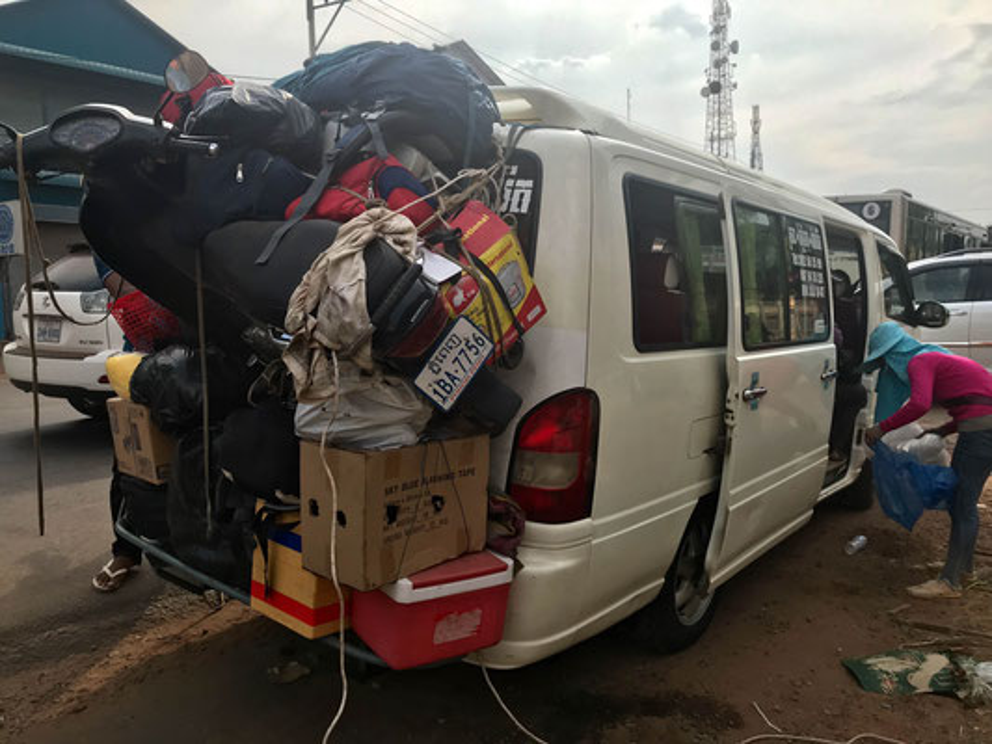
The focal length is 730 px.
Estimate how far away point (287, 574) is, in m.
2.131
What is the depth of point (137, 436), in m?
2.745
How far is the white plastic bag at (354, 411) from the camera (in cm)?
190.7
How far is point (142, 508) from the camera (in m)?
2.760
